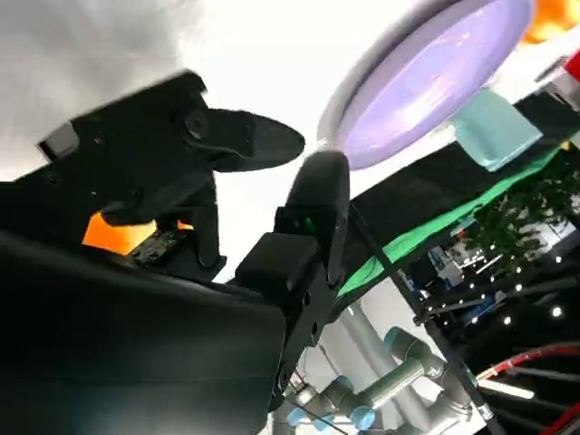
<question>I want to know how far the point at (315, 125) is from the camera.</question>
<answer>29.0 centimetres</answer>
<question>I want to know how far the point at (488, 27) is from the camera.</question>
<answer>29.6 centimetres</answer>
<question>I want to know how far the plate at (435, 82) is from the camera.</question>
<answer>34.8 centimetres</answer>
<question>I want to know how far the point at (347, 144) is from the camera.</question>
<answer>33.8 centimetres</answer>
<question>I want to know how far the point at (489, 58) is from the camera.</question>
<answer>33.7 centimetres</answer>
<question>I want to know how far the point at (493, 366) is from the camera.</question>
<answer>467.3 centimetres</answer>
